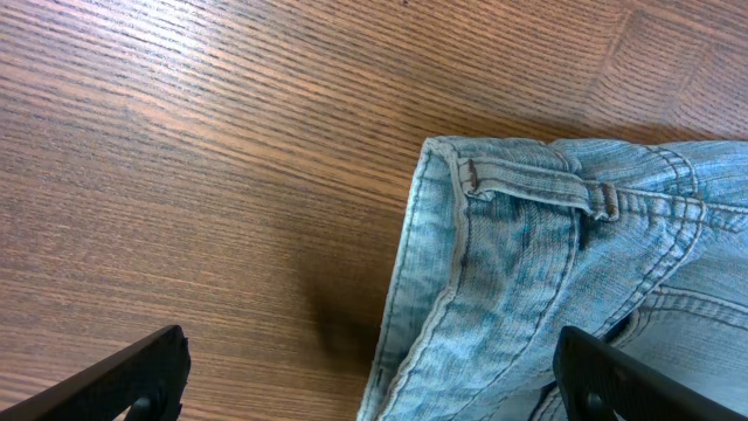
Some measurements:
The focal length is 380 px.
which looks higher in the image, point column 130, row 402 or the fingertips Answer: the fingertips
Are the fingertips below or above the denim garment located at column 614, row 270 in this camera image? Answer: below
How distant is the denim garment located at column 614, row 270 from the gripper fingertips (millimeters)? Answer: 102
